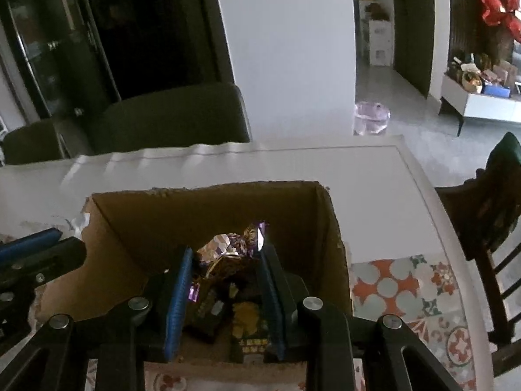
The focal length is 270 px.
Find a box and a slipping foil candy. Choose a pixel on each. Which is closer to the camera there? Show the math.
Box: at (132, 236), depth ≈ 29.1 cm
Slipping foil candy: at (226, 254), depth ≈ 11.5 cm
Comparison: 11.5 < 29.1
Closer to the camera: slipping foil candy
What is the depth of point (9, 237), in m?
0.47
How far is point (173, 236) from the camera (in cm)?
28.0
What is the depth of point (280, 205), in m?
0.23
